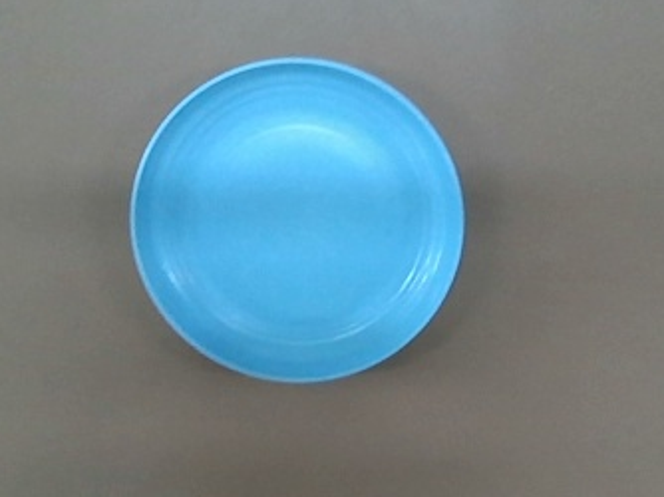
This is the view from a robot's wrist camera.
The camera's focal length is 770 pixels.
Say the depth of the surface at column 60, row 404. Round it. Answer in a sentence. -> The surface at column 60, row 404 lies at roughly 51 cm from the camera.
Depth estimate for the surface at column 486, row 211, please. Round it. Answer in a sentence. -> The camera is separated from the surface at column 486, row 211 by 48 cm.
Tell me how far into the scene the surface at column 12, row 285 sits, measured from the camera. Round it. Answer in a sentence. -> In camera coordinates, the surface at column 12, row 285 has a depth of 49 cm.
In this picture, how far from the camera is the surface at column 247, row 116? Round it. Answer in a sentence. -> The distance between the lens and the surface at column 247, row 116 is 46 cm.
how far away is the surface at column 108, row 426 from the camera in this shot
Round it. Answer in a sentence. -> The surface at column 108, row 426 lies at roughly 52 cm from the camera.
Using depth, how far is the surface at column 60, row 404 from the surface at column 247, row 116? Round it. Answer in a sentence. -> The surface at column 247, row 116 lies at a distance from the surface at column 60, row 404 of about 23 cm.
